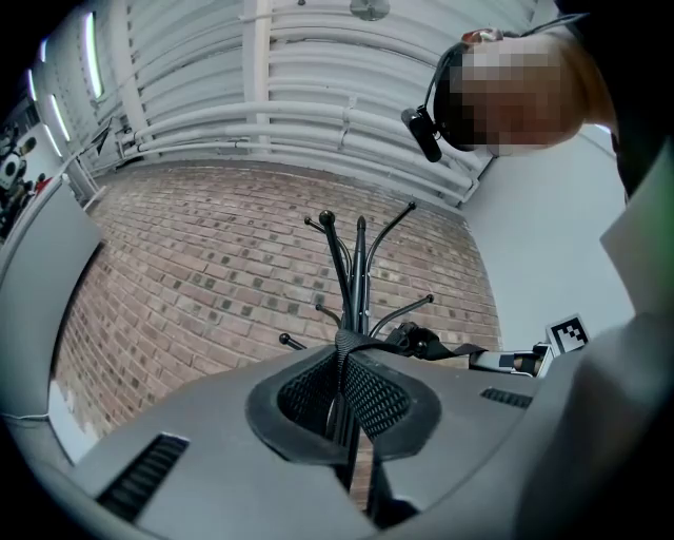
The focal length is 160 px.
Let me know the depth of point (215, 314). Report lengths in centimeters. 49.6 cm.
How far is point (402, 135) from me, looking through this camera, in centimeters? 76.9 cm.
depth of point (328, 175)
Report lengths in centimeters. 109.3 cm.
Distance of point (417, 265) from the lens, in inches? 30.4 in.
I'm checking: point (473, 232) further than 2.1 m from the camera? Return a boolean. False
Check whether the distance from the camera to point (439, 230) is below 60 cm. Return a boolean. False
